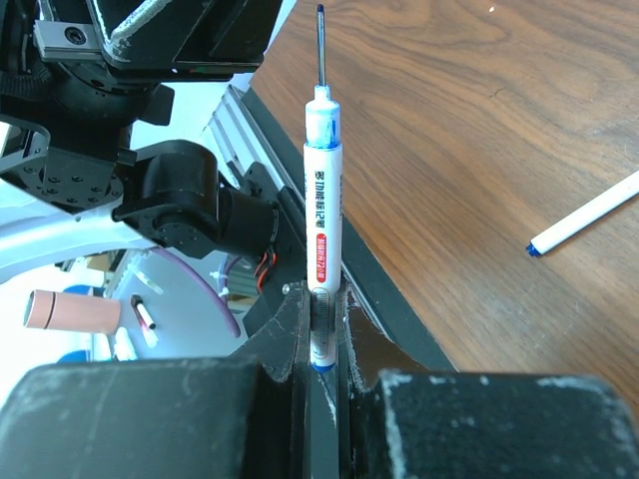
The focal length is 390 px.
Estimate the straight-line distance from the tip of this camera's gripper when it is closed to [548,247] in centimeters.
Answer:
14.5

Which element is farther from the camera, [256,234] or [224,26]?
[256,234]

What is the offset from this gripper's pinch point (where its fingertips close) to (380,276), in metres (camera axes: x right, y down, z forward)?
(0.043, 0.007, 0.160)

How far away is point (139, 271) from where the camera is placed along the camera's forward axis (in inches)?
26.08

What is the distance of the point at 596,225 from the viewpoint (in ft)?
0.688

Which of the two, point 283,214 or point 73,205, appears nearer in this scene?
point 73,205

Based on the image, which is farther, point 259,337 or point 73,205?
point 73,205

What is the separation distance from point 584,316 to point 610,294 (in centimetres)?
1.7

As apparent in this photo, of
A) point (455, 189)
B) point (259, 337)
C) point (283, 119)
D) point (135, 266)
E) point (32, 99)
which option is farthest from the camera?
point (135, 266)

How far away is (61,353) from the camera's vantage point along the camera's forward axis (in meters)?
2.288

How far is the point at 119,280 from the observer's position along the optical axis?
2.449ft

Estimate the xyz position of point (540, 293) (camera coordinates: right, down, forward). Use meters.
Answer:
(0.122, 0.027, 0.223)

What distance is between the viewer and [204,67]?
0.486ft

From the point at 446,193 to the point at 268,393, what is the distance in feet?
0.868

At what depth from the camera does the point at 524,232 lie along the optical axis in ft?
0.777

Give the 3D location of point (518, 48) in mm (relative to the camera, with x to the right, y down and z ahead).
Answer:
(132, -136, 267)

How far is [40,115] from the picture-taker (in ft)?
0.698

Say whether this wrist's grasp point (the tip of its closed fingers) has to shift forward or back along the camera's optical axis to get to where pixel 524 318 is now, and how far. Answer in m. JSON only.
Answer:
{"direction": "forward", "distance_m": 0.076}

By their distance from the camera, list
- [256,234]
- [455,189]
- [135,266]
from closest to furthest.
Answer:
[455,189]
[256,234]
[135,266]

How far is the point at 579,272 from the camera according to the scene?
0.211 m

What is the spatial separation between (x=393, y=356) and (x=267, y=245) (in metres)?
0.319

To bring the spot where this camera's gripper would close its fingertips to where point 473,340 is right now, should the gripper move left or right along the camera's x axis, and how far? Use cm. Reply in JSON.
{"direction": "right", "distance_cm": 9.3}

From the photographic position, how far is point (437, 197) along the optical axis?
11.32 inches

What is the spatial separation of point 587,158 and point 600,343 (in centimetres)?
10.3

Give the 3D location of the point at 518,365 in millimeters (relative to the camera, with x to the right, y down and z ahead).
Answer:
(107, 67, 218)

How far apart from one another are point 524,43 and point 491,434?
0.306 meters

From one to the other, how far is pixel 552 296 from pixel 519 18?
0.196 meters
